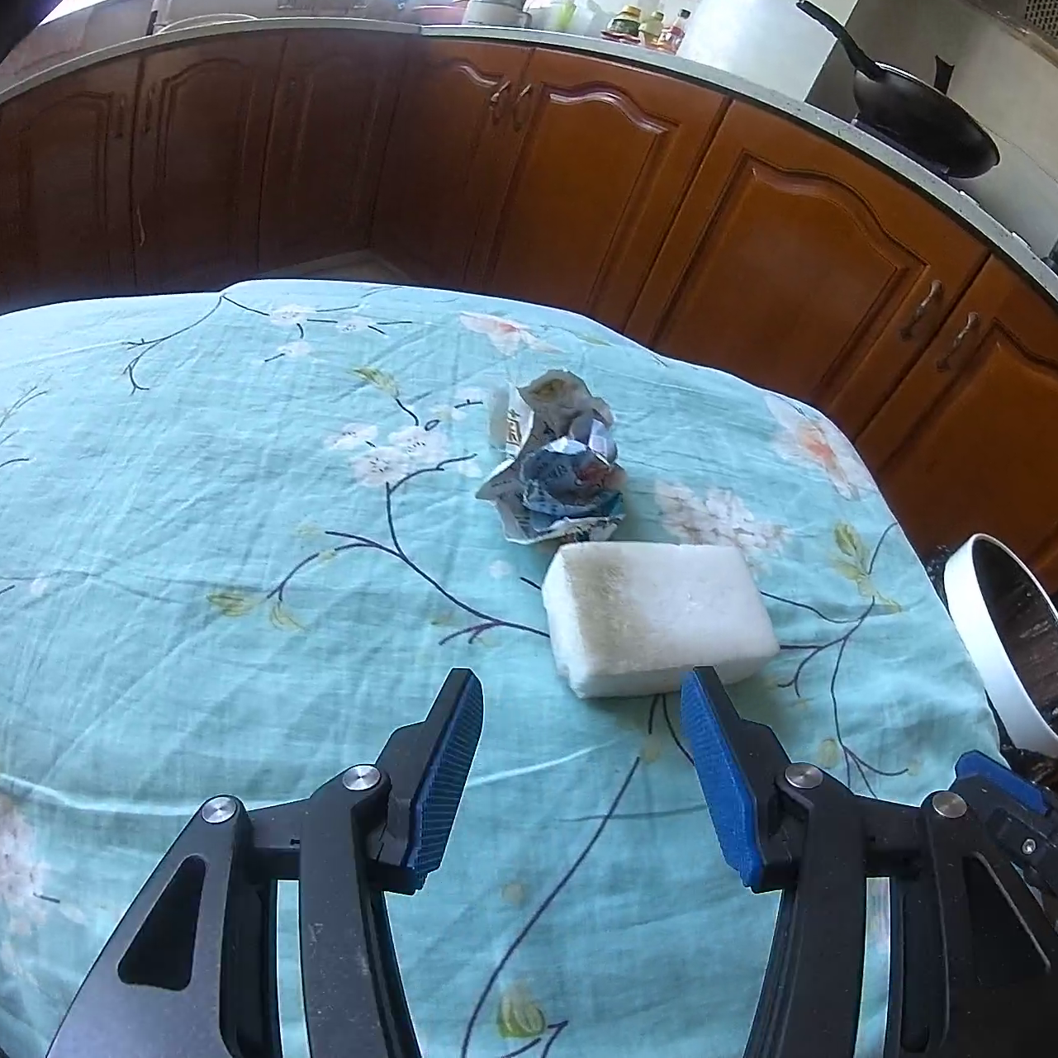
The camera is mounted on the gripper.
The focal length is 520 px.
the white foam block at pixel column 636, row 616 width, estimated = 6 cm
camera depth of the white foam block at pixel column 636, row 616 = 18 cm
